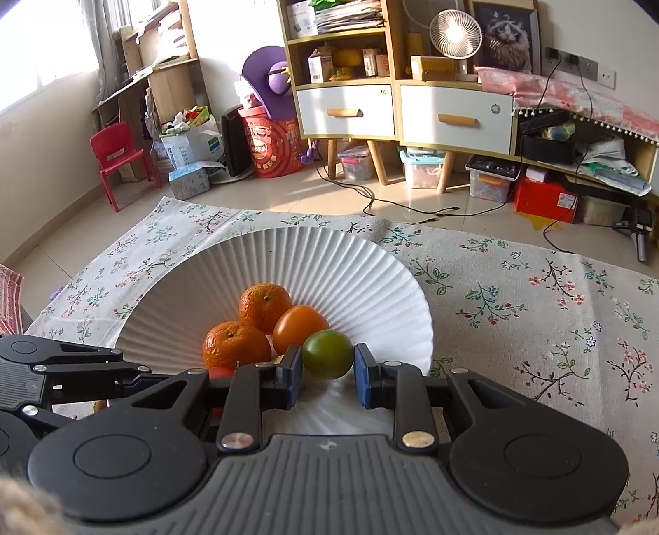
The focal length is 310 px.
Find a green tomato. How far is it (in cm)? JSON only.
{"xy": [325, 350], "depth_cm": 14.0}
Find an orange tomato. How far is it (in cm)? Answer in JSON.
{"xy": [300, 320], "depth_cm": 18.1}
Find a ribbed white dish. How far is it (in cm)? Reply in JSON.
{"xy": [369, 298], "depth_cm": 19.8}
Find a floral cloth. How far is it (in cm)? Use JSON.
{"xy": [564, 329], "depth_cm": 17.3}
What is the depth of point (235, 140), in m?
1.221
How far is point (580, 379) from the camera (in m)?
0.142
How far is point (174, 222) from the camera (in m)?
0.396
